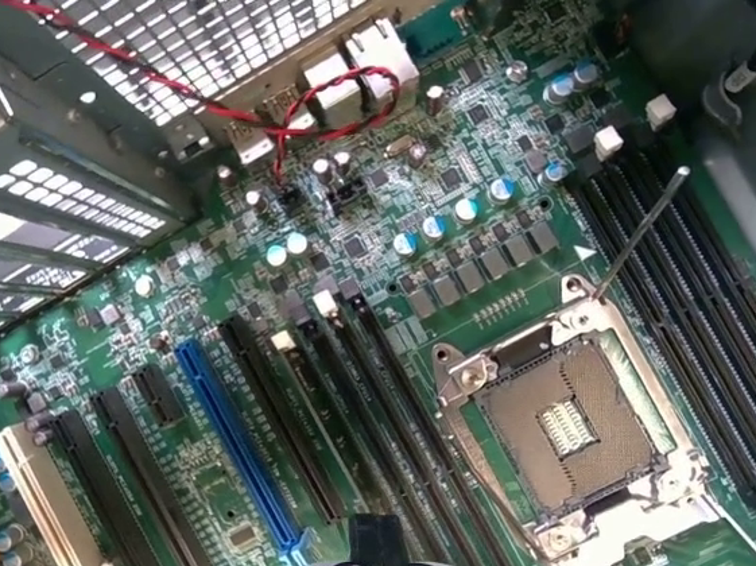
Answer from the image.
From where the picture was taken, the motherboard near <345, 243> is about twenty-one centimetres away.
The true width of the processor socket near <570, 431> is eight centimetres.
From where the picture was taken, the processor socket near <570, 431> is about twenty-one centimetres away.
